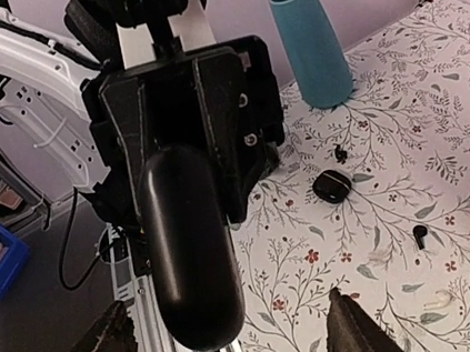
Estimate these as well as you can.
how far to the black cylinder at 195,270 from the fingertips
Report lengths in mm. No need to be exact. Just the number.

17

